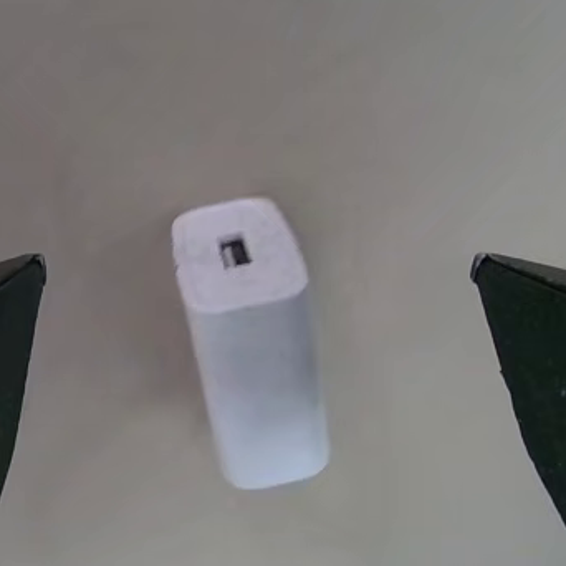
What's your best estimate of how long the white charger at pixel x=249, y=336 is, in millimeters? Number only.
51
